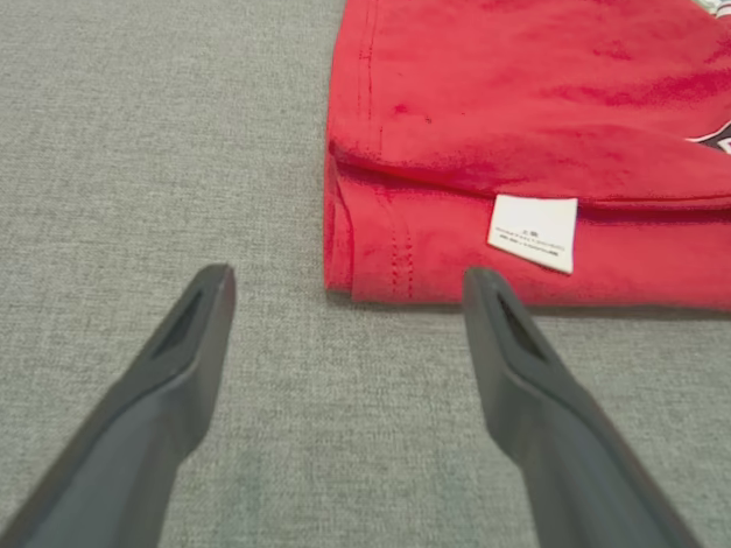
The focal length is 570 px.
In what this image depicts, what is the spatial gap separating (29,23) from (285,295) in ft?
0.668

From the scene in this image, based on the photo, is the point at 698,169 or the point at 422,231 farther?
the point at 698,169

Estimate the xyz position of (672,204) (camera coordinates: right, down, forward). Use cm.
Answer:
(9.8, -2.2, 18.6)

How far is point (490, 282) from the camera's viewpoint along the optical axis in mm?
98

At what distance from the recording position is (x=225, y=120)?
218mm

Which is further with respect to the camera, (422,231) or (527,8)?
(527,8)

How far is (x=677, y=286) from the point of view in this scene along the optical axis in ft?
0.584

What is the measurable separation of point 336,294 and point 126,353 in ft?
0.202

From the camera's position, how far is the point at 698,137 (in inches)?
9.45

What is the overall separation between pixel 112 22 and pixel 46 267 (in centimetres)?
15.8

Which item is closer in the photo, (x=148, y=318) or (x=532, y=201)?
(x=148, y=318)

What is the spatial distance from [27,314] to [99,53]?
5.62 inches

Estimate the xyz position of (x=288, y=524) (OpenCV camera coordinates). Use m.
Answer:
(-0.018, 0.058, 0.132)

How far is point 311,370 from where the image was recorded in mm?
155

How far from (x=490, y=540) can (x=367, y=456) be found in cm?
3.4

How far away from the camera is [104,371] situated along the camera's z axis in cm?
14.6

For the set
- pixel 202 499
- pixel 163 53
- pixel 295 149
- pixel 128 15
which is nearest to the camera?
pixel 202 499

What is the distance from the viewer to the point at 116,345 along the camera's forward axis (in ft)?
0.495

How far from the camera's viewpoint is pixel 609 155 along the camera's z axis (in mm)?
191

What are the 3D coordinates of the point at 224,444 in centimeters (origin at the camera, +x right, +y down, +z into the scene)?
(-3.5, 4.2, 14.0)

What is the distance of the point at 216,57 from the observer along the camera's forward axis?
0.817 ft

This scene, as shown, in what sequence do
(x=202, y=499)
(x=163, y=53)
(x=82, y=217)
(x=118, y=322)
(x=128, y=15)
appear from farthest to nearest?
1. (x=128, y=15)
2. (x=163, y=53)
3. (x=82, y=217)
4. (x=118, y=322)
5. (x=202, y=499)
